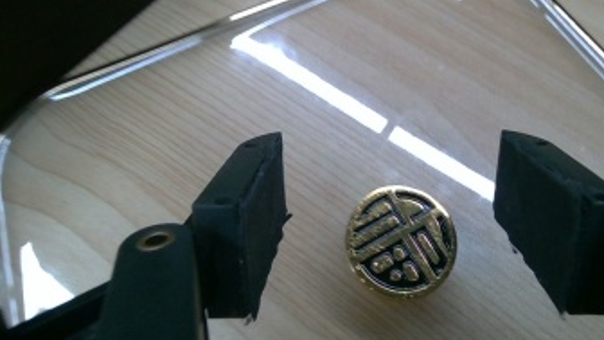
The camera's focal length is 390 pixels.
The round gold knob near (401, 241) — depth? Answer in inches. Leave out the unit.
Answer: 4.5
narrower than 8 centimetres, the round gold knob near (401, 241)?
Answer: Yep
